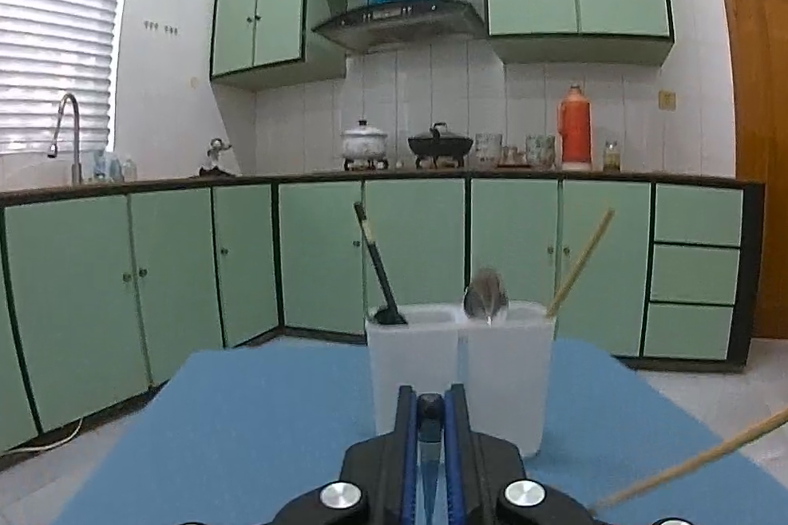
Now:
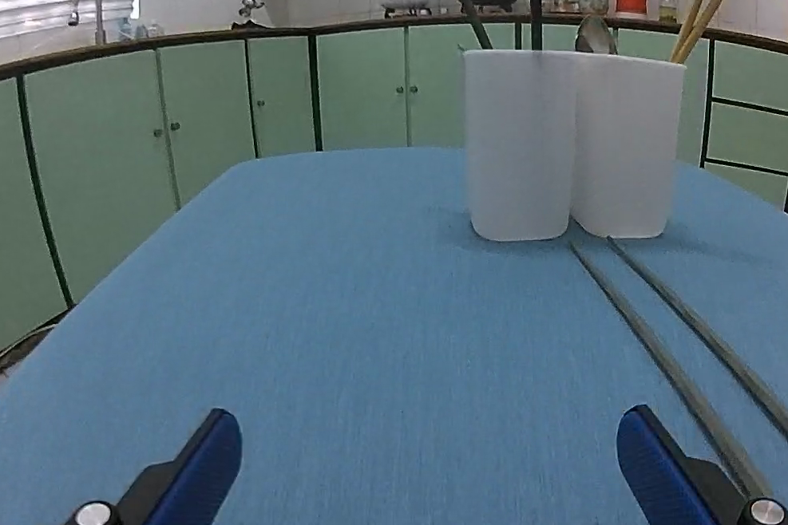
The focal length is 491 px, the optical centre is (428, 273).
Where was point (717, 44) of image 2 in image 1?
[658, 187]
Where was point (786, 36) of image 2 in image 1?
[729, 164]
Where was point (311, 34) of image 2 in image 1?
[274, 183]
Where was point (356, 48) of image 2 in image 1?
[316, 197]
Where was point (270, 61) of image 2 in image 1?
[234, 209]
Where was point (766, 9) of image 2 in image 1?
[710, 138]
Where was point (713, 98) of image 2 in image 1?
[655, 241]
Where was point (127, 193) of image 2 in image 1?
[96, 332]
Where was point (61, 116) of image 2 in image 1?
[38, 252]
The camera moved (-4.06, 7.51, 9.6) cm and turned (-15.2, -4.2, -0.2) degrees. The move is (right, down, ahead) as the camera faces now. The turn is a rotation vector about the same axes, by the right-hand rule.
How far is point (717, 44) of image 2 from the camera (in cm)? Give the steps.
Same point in image 1: (658, 187)
Lens distortion: too large to triangulate
Depth: about 140.2 cm
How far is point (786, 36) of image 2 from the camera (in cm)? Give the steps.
Same point in image 1: (729, 164)
Lens distortion: too large to triangulate
Depth: about 163.0 cm
